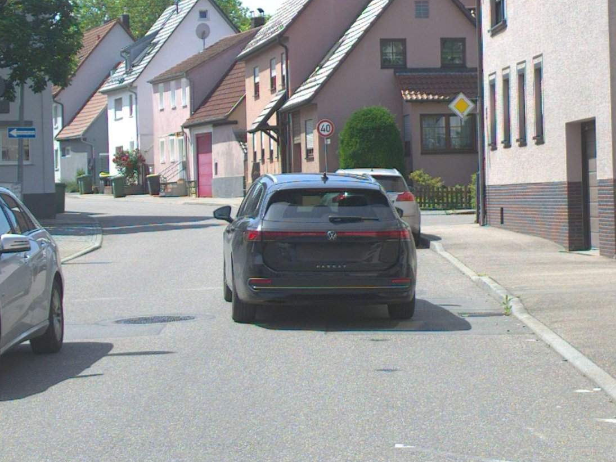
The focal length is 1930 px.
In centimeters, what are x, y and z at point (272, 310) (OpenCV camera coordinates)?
(-34, 75, 1844)

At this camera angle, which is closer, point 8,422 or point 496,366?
point 8,422

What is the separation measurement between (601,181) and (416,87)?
110ft

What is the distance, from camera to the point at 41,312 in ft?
48.3

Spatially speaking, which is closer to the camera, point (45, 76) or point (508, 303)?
point (508, 303)

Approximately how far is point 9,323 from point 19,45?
3774 cm

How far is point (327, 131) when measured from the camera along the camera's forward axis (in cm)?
6745

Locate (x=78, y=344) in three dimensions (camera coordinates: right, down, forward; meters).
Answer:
(-1.98, 0.97, 16.69)

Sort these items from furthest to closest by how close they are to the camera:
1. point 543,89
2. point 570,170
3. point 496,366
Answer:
point 543,89 → point 570,170 → point 496,366

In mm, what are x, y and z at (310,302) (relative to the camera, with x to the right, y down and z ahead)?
(21, 655, 17852)

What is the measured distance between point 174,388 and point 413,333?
4.52 m

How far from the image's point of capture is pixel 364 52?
6511 centimetres

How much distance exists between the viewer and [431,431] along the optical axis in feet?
37.0

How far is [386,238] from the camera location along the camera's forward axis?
58.3ft

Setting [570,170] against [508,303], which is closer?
[508,303]

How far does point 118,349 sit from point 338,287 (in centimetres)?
219

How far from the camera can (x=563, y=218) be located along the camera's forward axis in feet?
114

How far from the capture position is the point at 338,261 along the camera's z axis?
17727mm

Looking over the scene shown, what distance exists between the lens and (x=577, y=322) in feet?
59.4

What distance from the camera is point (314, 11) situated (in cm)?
6995

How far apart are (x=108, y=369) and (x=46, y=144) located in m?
41.4

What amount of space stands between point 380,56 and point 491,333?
48.2m

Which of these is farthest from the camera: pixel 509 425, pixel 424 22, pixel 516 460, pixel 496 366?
pixel 424 22
